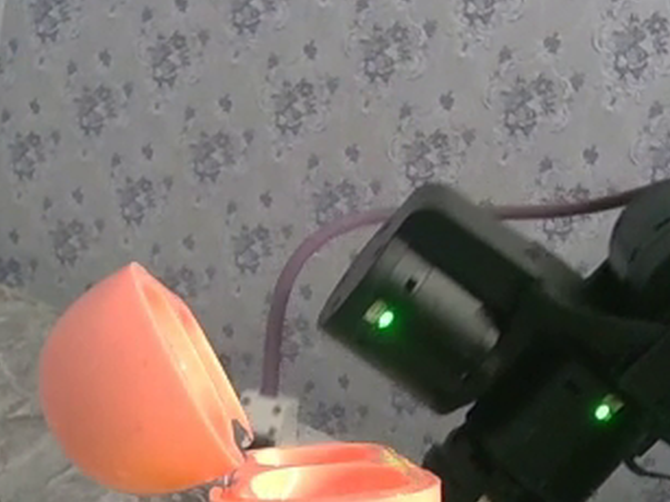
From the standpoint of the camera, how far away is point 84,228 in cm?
79.8

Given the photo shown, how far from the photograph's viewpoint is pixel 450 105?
0.673 metres

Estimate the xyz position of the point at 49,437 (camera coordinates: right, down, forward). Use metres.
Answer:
(-0.200, 0.130, 0.586)

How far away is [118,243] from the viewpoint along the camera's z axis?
0.791 metres

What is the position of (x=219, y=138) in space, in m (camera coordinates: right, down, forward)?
(-0.098, -0.094, 0.735)

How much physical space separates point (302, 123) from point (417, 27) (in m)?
0.120

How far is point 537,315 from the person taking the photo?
0.975 ft

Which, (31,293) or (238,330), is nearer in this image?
(238,330)

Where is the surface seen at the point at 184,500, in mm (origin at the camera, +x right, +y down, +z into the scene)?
(-102, 169, 568)

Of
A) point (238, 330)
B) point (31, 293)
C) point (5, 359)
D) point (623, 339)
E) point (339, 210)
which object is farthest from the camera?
point (31, 293)

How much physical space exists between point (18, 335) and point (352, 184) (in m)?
0.300

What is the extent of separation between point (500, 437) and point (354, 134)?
0.423 m

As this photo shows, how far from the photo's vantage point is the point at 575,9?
63.1 cm

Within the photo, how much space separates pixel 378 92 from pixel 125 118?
22.8cm

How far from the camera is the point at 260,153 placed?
0.728m

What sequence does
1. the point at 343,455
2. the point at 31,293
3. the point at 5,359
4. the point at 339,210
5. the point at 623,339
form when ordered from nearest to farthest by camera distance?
1. the point at 343,455
2. the point at 623,339
3. the point at 5,359
4. the point at 339,210
5. the point at 31,293

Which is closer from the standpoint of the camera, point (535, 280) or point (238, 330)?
point (535, 280)

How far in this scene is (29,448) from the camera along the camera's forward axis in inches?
22.36

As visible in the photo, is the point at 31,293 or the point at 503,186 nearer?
the point at 503,186

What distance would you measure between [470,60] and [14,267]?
1.566ft

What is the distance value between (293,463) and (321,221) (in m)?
0.641

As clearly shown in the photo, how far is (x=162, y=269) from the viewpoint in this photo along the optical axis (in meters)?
0.785

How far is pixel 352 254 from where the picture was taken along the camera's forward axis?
727 millimetres
